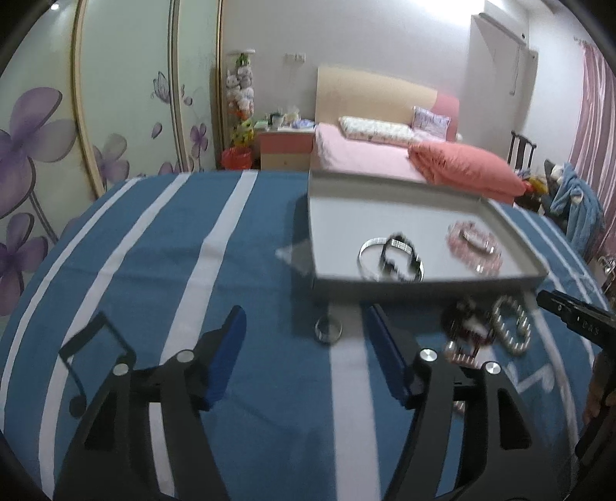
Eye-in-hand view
* **the grey tray near (x=424, y=287) z-depth:** 18.2cm.
* **the nightstand near (x=285, y=148) vs the pink bed near (x=385, y=154) closest:** The pink bed.
* **the spot at pixel (x=436, y=378) or the spot at pixel (x=216, y=127) nearer camera:** The spot at pixel (x=436, y=378).
* **camera-to-silver cuff near (x=474, y=245) distance:** 25.6cm.
* **the spot at pixel (x=253, y=281) camera distance:** 21.1cm.
* **viewer distance to the spot at pixel (x=440, y=101):** 171.0cm.
